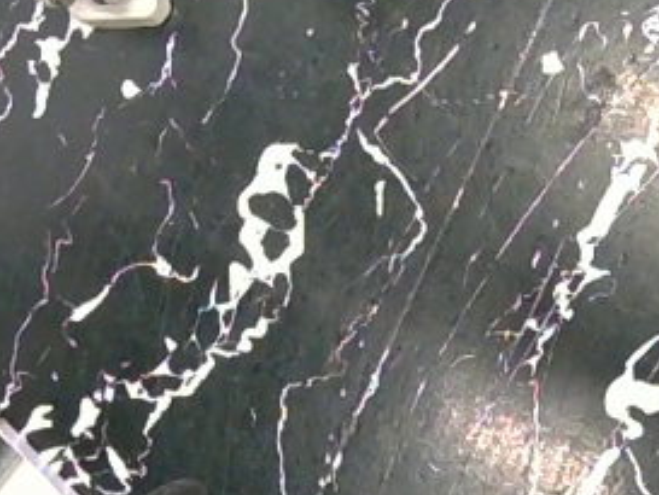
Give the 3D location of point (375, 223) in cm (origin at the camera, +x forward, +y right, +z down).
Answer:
(29.9, 1.5, -0.7)

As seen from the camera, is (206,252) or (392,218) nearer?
(392,218)

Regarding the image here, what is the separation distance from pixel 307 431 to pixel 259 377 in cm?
2.4

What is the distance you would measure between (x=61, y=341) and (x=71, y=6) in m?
0.11

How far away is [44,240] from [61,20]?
7.2cm

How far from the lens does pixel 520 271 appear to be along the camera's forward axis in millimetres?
284

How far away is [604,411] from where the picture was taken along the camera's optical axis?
0.28 metres

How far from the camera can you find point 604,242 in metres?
0.28

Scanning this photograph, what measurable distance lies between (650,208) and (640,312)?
0.03 m

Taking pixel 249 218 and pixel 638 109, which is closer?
pixel 638 109

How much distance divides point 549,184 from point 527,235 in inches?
0.64

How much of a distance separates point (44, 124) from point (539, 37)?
0.17 meters

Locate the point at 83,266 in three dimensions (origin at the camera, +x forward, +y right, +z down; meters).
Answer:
(0.334, -0.082, 0.007)

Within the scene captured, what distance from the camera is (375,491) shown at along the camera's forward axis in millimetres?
301

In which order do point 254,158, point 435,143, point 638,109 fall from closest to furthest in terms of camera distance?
1. point 638,109
2. point 435,143
3. point 254,158

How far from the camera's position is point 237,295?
31.5 cm

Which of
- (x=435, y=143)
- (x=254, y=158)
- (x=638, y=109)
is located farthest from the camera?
(x=254, y=158)

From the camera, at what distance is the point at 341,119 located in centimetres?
30.2

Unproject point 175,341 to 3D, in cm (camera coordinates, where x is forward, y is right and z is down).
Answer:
(32.3, -5.1, 3.2)

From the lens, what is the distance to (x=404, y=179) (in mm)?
296

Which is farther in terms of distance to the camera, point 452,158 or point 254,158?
point 254,158

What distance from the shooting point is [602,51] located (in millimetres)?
275

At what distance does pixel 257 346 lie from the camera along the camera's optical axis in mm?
313
